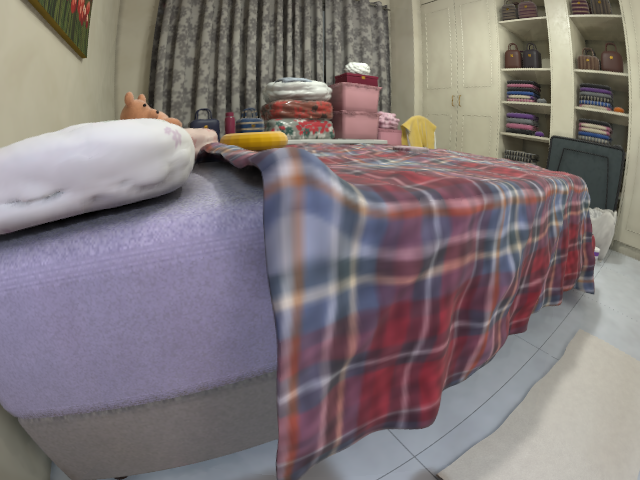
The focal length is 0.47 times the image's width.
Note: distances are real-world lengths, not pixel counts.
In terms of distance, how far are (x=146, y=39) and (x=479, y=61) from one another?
10.216 feet

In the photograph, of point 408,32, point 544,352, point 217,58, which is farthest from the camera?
point 408,32

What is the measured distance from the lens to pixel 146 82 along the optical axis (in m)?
2.098

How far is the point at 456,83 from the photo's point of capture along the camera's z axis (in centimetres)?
262.1

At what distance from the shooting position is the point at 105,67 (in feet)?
5.146

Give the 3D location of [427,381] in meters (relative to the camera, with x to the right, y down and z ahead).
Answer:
(0.188, 0.248, 0.467)

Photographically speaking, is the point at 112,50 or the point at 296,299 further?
the point at 112,50

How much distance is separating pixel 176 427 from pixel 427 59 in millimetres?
3703

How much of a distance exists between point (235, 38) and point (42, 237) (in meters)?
2.666

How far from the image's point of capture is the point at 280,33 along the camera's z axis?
7.720 ft

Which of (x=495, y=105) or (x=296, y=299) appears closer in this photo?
(x=296, y=299)

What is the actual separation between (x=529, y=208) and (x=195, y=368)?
2.224ft

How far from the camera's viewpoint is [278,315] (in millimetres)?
318

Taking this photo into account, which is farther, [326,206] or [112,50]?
[112,50]

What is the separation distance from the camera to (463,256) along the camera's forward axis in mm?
444

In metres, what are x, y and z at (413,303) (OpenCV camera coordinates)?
(0.137, 0.093, 0.422)

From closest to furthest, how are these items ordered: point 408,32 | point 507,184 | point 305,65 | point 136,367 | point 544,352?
point 136,367, point 507,184, point 544,352, point 305,65, point 408,32

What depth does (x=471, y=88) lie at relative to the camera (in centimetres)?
248.2

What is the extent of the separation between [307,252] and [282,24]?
2887 mm

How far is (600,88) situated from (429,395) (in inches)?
103.68

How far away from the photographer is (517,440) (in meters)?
0.487

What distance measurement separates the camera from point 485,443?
19.76 inches

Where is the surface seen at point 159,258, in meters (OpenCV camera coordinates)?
(-0.172, 0.020, 0.293)
